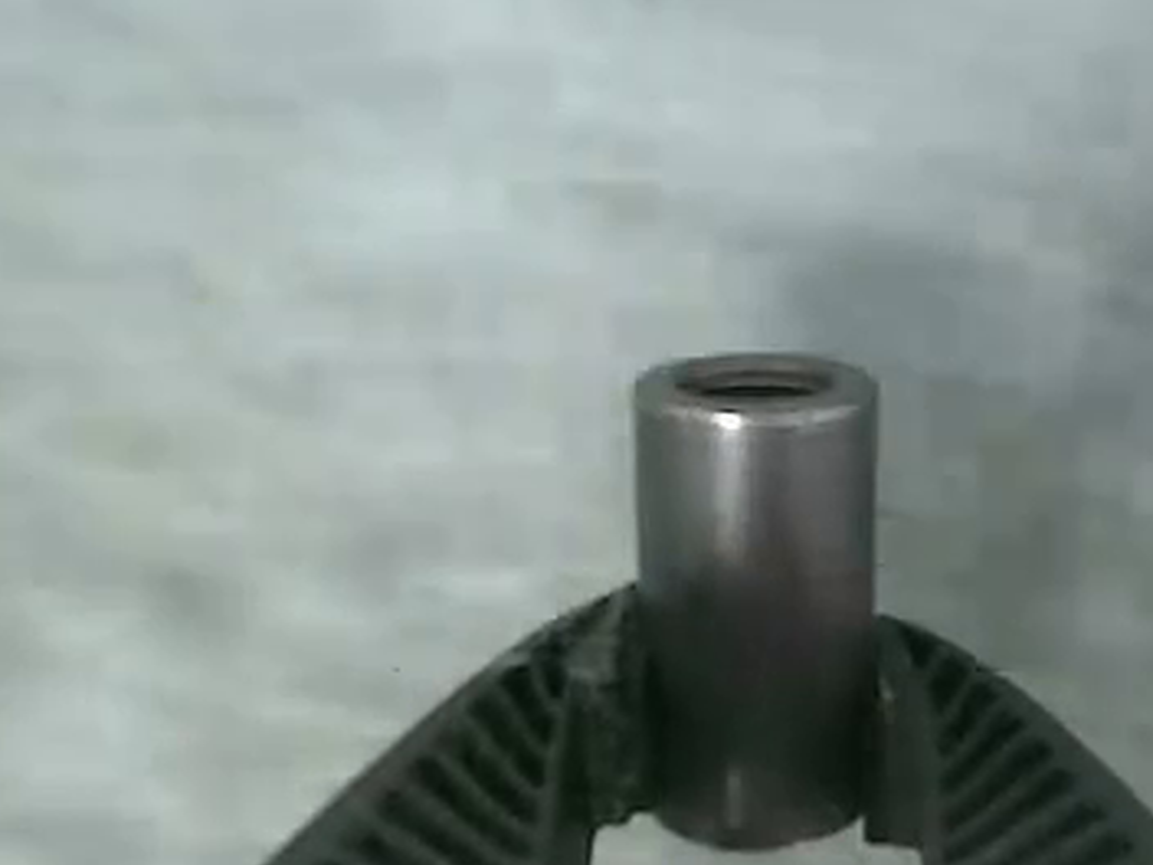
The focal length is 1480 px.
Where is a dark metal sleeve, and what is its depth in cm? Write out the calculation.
Location: (758, 443)
Endpoints: (756, 358), (756, 846)
Span in pixels = 846 - 358 = 488 px
True span ≈ 3.7 cm
Depth = focal length × true span / span in pixels = 1480 × 3.7 / 488 = 11.2 cm
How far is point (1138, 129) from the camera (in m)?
0.135
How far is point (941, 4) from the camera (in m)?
0.135
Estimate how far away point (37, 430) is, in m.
0.134
